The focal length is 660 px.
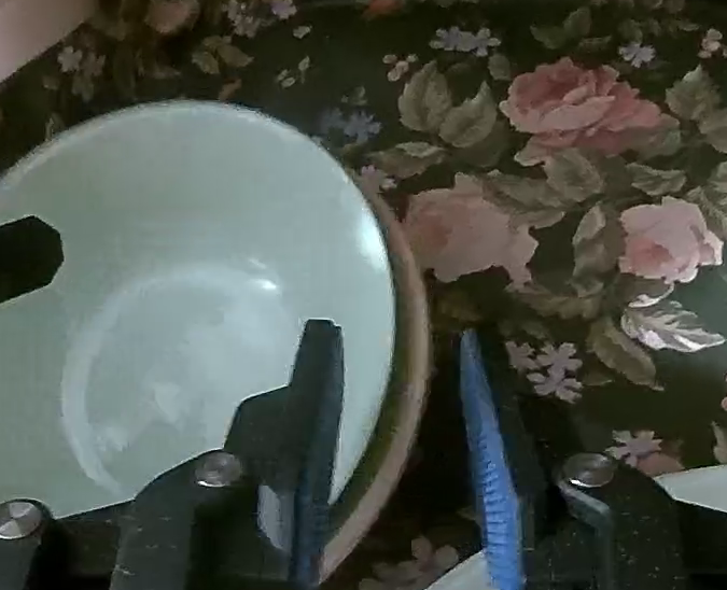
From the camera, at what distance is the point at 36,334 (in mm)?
204

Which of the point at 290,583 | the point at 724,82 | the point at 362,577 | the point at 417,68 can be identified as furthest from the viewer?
the point at 417,68

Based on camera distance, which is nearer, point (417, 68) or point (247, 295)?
point (247, 295)

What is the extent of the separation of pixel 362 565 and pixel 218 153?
0.125 m

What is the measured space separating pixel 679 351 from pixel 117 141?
182 millimetres

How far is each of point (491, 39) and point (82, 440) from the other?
0.729ft

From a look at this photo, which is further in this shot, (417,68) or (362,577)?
(417,68)

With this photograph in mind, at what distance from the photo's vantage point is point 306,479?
8.6 centimetres

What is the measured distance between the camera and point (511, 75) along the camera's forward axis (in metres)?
0.248

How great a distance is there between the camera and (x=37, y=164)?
0.625ft

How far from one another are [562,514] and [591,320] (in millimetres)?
124

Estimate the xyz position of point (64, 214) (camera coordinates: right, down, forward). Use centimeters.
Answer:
(-9.8, -2.3, 20.1)

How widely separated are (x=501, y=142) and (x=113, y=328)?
6.04 inches

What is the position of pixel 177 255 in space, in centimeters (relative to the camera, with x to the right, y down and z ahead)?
(-6.1, -1.2, 21.4)

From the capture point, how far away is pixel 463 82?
0.252 meters

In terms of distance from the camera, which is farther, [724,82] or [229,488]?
[724,82]

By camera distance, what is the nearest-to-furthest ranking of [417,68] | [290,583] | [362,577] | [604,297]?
[290,583] < [362,577] < [604,297] < [417,68]

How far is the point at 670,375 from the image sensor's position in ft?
0.586

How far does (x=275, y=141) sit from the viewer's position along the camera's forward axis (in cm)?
18.2

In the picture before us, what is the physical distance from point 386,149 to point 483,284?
0.072 meters

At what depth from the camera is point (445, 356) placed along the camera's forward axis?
200 mm

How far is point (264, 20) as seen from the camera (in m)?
0.316

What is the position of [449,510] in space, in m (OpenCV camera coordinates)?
(0.022, 0.059, 0.173)
